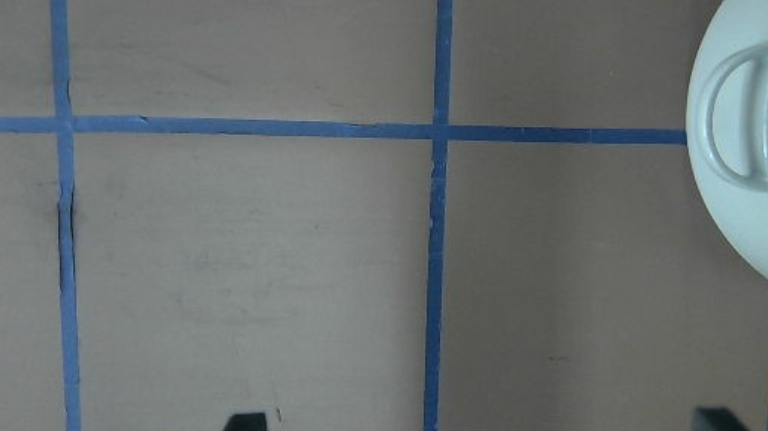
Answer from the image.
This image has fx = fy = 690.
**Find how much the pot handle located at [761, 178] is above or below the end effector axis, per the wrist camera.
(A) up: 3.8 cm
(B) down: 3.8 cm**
A

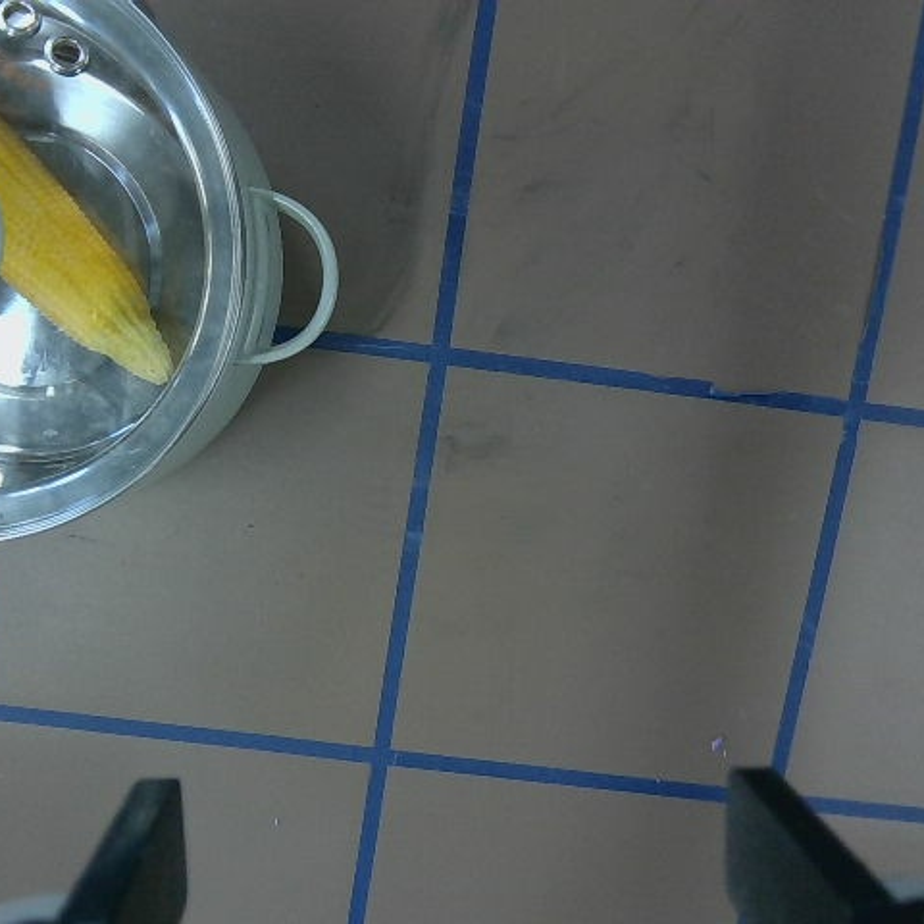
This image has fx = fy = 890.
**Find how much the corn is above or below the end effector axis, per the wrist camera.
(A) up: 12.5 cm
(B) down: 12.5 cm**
A

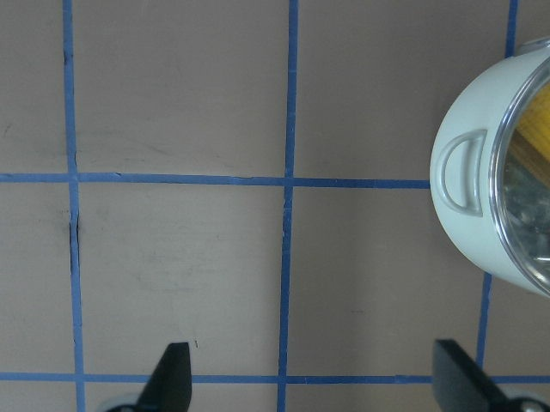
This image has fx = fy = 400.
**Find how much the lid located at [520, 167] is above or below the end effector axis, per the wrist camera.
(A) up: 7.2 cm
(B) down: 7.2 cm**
A

